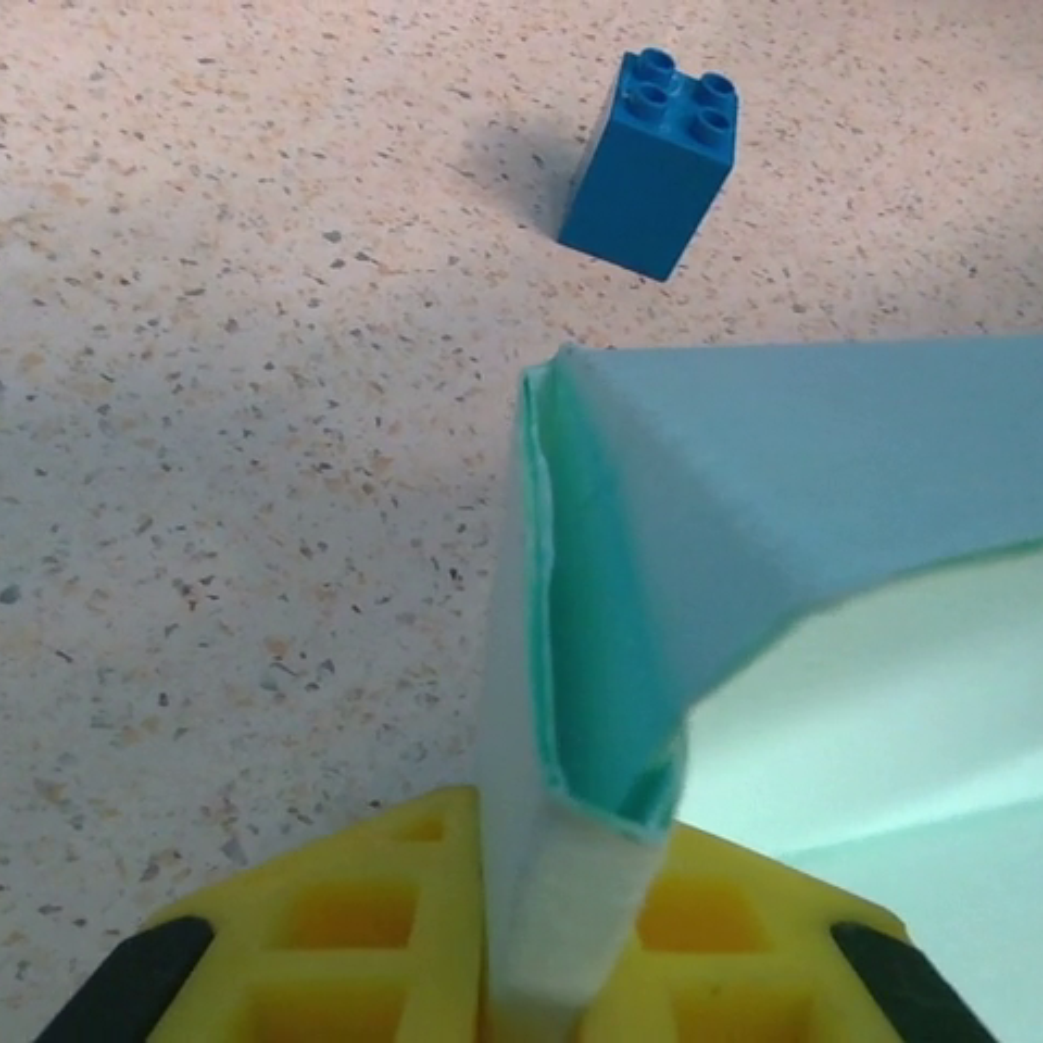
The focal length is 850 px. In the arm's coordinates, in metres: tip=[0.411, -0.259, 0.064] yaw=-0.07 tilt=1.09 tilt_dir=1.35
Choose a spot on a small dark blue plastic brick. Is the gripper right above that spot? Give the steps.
Small dark blue plastic brick: at (663, 146)
Spot straight below the gripper: (517, 831)
Error right in the image ~ 0.036 m
Error up in the image ~ 0.159 m
Image right, in the arm's axes = (cos(yaw), sin(yaw)) = (cos(-0.07), sin(-0.07)) = (0.998, -0.070)
Image up, in the arm's axes = (-sin(yaw), cos(yaw)) = (0.070, 0.998)
Move = error right * image right + error up * image up = 0.036 * (0.998, -0.070) + 0.159 * (0.070, 0.998) = (0.047, 0.156) m
Target = tip + move = (0.411, -0.259) + (0.047, 0.156) = (0.458, -0.103) m
Distance to move = sqrt(0.047**2 + 0.156**2) = 0.163 m
Lined up (within 0.02 m)? 0.163 >= 0.02, so no
